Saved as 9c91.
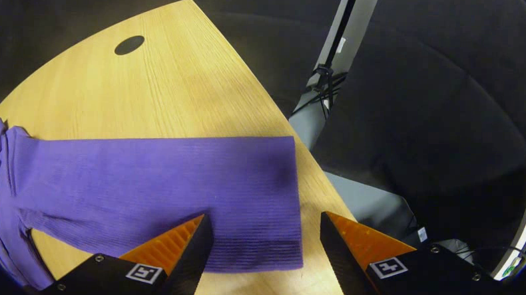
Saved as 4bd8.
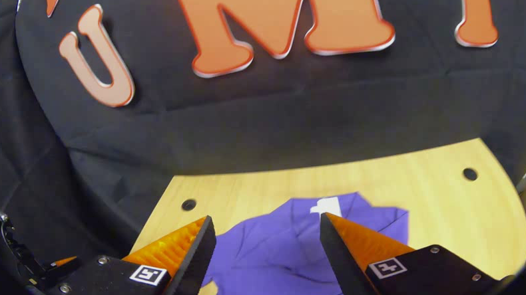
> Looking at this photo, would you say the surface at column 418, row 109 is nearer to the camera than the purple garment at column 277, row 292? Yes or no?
No.
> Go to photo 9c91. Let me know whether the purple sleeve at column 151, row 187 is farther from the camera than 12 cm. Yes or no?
Yes.
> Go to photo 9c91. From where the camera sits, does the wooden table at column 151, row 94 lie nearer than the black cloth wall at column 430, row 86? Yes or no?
Yes.
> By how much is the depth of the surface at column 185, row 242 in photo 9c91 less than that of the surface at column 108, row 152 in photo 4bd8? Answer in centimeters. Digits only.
50.8
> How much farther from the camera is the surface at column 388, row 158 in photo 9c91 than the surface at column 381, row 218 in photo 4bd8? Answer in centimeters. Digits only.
32.6
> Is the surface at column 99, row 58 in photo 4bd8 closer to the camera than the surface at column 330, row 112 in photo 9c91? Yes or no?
Yes.
